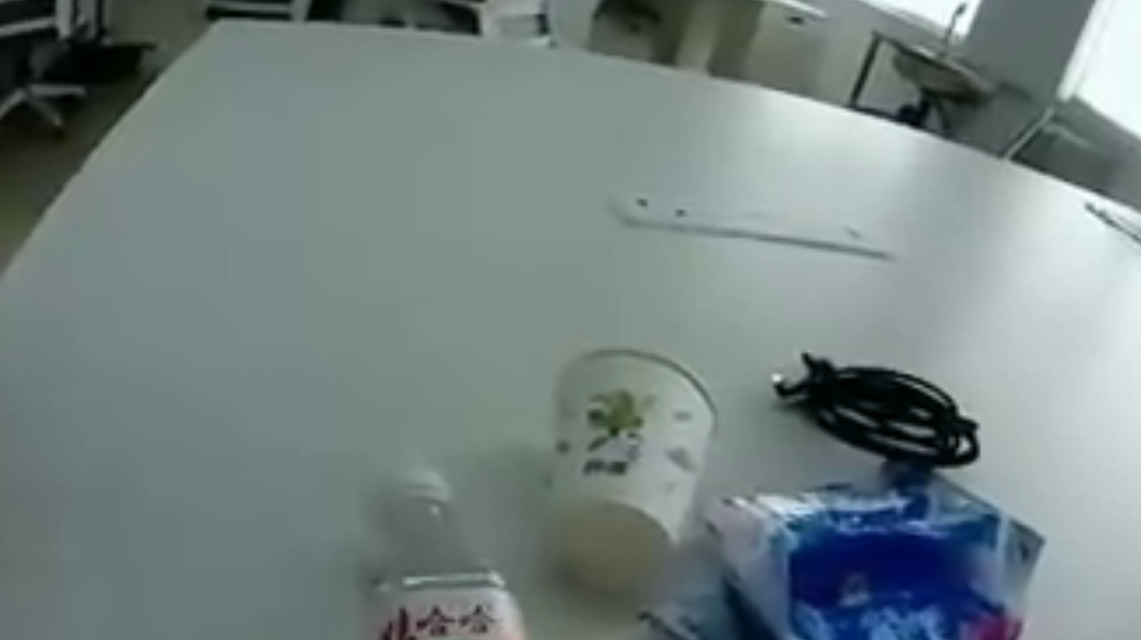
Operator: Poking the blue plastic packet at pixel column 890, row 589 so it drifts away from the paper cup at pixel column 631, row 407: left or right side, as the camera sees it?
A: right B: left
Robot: B: left
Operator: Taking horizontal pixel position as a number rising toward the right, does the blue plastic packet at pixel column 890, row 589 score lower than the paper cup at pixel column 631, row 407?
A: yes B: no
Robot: B: no
